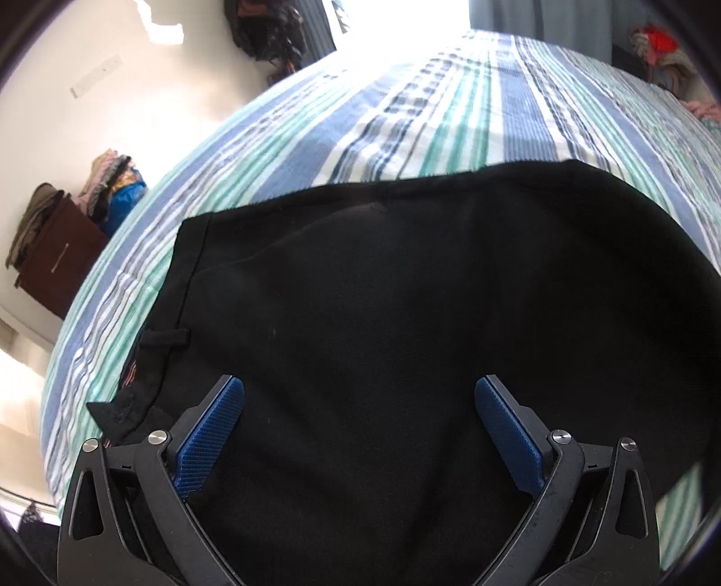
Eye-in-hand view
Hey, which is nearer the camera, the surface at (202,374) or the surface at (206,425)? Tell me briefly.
The nearer one is the surface at (206,425).
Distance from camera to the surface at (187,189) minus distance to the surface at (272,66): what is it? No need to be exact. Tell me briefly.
Estimated -53 in.
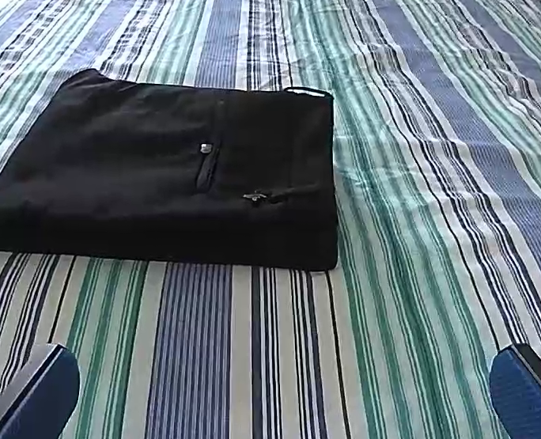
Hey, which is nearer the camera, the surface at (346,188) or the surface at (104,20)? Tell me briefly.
The nearer one is the surface at (346,188).
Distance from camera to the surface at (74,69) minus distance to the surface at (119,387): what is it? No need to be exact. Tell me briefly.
Estimated 13 in.
